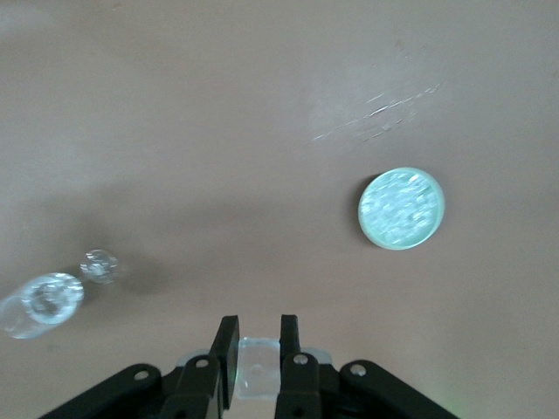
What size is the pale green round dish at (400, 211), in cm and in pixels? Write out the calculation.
Physical size ≈ 13.9 cm
Opposite edges: (358, 208), (444, 208)
Apparent size = 444 - 358 = 86 px
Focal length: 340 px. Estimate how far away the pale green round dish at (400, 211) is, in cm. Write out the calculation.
Depth = focal length · physical size / apparent size = 340 · 13.9 / 86 = 55.0 cm
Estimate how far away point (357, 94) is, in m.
0.58
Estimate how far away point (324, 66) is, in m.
0.57
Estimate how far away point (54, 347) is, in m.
0.68
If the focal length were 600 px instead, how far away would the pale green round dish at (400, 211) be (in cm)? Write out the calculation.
Depth = focal length · physical size / apparent size = 600 · 13.9 / 86 = 97.0 cm
